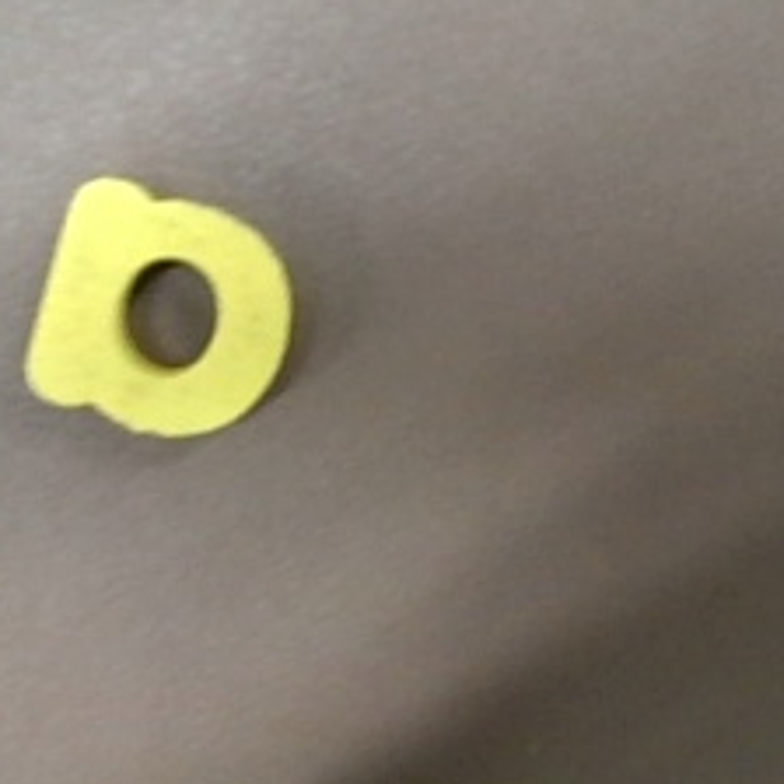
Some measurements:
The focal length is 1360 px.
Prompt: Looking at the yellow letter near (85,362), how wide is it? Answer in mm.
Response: My estimate is 25 millimetres.

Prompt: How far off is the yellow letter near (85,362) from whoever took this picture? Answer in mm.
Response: I'd say 140 millimetres.

